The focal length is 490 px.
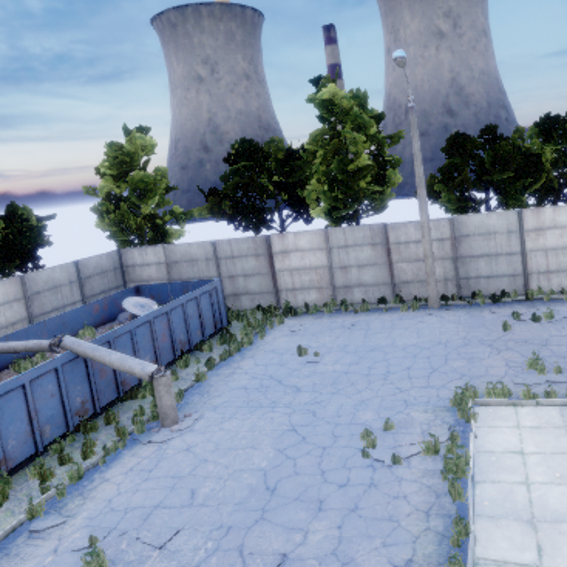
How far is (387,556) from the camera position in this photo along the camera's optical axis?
843 centimetres

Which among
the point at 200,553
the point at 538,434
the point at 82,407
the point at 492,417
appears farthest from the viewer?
the point at 82,407

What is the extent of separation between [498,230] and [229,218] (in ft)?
52.8

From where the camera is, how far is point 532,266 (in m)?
19.9

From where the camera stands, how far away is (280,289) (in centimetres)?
2462

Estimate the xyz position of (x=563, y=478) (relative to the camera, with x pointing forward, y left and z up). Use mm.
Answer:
(9185, -5336, -3679)

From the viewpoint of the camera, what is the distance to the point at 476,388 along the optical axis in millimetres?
13211

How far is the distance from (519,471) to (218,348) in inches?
515

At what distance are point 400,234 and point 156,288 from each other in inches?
448

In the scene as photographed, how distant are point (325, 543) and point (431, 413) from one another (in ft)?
15.3

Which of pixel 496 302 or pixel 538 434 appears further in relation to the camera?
pixel 496 302

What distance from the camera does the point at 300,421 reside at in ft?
44.1

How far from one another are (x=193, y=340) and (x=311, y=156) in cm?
1034

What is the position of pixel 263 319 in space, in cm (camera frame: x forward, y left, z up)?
(2252, 72, -147)

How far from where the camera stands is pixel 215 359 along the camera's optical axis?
18.6m

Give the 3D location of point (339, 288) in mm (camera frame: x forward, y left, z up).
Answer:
(23459, -2757, -157)

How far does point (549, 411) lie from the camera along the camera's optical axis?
1140 cm

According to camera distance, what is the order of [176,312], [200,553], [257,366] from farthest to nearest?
[176,312] → [257,366] → [200,553]

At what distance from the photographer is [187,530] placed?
1022cm

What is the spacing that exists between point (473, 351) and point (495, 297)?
5270mm

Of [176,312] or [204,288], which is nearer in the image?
[176,312]

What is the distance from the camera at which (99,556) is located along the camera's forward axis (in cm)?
943

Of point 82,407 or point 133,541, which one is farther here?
point 82,407
